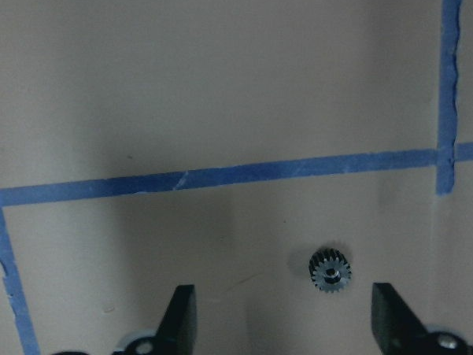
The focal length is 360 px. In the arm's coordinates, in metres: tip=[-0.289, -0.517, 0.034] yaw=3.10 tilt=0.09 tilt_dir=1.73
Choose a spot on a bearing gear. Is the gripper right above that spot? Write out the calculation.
Bearing gear: pixel (329, 271)
Spot straight below the gripper: (275, 254)
Gap right in the picture ≈ 0.028 m
Gap up in the picture ≈ -0.008 m
Picture right, in the arm's axes = (cos(yaw), sin(yaw)) = (cos(3.10), sin(3.10)) = (-0.999, 0.042)
Picture up, in the arm's axes = (-sin(yaw), cos(yaw)) = (-0.042, -0.999)
Move = gap right × picture right + gap up × picture up = 0.028 × (-0.999, 0.042) + (-0.008) × (-0.042, -0.999) = (-0.028, 0.009) m
Goal = tip + move = (-0.289, -0.517) + (-0.028, 0.009) = (-0.317, -0.508) m
Distance to move = √((-0.028)² + 0.009²) = 0.029 m
Lined up (within 0.02 m)? 0.029 ≥ 0.02, so no
